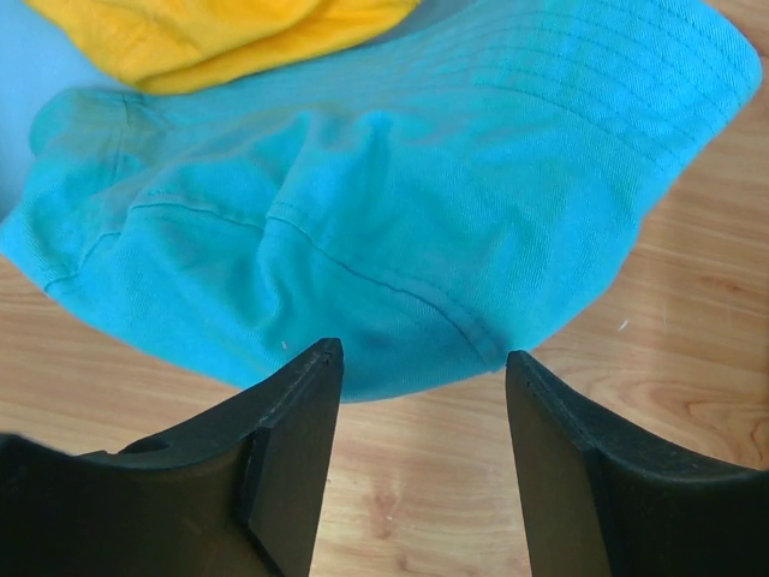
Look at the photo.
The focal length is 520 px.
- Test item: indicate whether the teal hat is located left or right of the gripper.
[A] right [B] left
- [B] left
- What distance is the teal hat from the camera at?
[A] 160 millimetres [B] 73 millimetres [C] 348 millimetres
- [A] 160 millimetres
